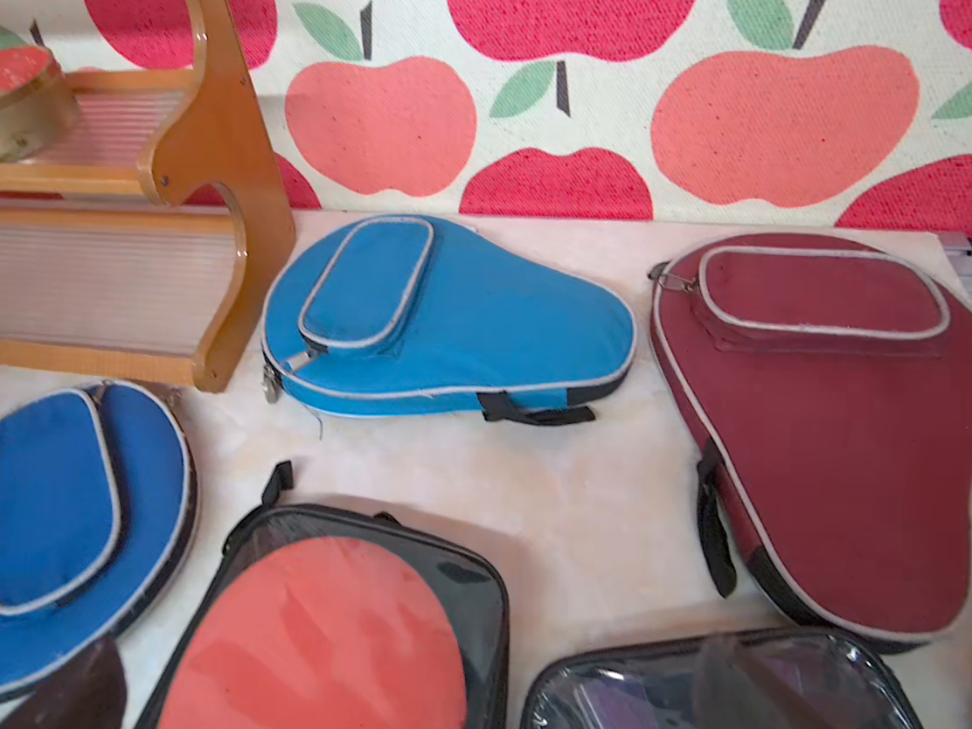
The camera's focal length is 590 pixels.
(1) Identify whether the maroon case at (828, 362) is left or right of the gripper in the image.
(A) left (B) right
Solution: B
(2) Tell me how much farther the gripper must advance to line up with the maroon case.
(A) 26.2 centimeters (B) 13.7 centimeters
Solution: A
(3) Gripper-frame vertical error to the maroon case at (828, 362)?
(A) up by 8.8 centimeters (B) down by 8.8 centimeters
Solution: B
